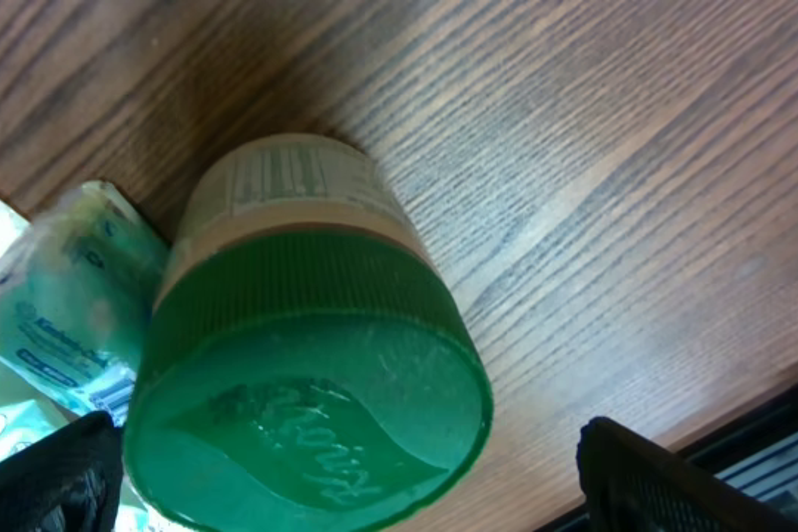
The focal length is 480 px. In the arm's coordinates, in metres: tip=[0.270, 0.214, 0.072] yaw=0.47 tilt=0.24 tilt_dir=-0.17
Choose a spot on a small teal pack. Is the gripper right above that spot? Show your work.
Small teal pack: at (55, 312)
Spot straight below the gripper: (359, 439)
Offset right in the image ~ -0.060 m
Offset up in the image ~ 0.019 m
Image right, in the arm's axes = (cos(yaw), sin(yaw)) = (cos(0.47), sin(0.47)) = (0.892, 0.453)
Image up, in the arm's axes = (-sin(yaw), cos(yaw)) = (-0.453, 0.892)
Move = offset right * image right + offset up * image up = -0.060 * (0.892, 0.453) + 0.019 * (-0.453, 0.892) = (-0.062, -0.010) m
Goal = tip + move = (0.270, 0.214) + (-0.062, -0.010) = (0.208, 0.204) m
Distance to move = sqrt((-0.062)**2 + (-0.010)**2) = 0.063 m
Lined up (within 0.02 m)? 0.063 >= 0.02, so no
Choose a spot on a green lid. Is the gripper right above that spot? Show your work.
Green lid: at (311, 414)
Spot straight below the gripper: (359, 439)
Offset right in the image ~ -0.010 m
Offset up in the image ~ 0.016 m
Image right, in the arm's axes = (cos(yaw), sin(yaw)) = (cos(0.47), sin(0.47)) = (0.892, 0.453)
Image up, in the arm's axes = (-sin(yaw), cos(yaw)) = (-0.453, 0.892)
Move = offset right * image right + offset up * image up = -0.010 * (0.892, 0.453) + 0.016 * (-0.453, 0.892) = (-0.016, 0.010) m
Goal = tip + move = (0.270, 0.214) + (-0.016, 0.010) = (0.254, 0.224) m
Distance to move = sqrt((-0.016)**2 + 0.010**2) = 0.019 m
Lined up (within 0.02 m)? 0.019 < 0.02, so yes
